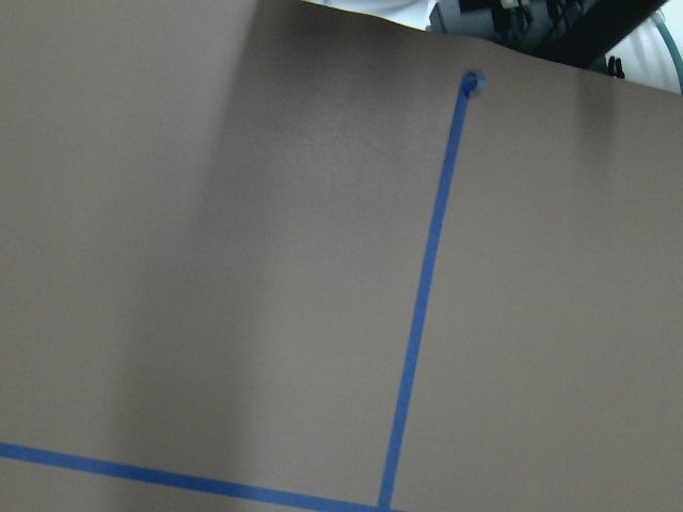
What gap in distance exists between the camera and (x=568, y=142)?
431 mm

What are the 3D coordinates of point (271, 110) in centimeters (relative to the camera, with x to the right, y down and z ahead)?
(-5.9, -11.9, 40.7)

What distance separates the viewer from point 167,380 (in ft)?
1.228

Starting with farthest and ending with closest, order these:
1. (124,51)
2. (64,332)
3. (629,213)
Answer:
(629,213) > (124,51) > (64,332)

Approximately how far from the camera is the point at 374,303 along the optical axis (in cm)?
39.7

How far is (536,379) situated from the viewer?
1.323 ft

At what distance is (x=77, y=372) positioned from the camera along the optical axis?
1.209 ft

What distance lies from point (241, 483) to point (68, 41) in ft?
1.232

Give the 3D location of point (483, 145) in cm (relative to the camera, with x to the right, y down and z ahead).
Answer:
(12.1, -9.3, 42.3)

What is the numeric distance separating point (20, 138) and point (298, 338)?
0.878 feet

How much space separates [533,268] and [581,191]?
0.268 feet

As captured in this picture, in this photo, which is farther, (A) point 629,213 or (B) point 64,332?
(A) point 629,213

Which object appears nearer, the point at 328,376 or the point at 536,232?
the point at 328,376

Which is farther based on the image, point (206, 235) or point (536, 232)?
point (536, 232)

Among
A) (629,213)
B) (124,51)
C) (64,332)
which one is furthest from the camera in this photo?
(629,213)

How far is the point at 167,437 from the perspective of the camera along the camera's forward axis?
1.212 feet

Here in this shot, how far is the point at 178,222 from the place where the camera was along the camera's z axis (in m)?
0.389

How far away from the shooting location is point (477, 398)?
1.301ft

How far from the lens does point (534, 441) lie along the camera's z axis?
1.303 feet

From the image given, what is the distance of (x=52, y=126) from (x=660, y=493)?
57.2cm

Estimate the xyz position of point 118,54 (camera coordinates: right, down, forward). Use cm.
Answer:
(-18.2, -16.2, 40.0)

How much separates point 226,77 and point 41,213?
181mm

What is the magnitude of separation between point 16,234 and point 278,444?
10.09 inches
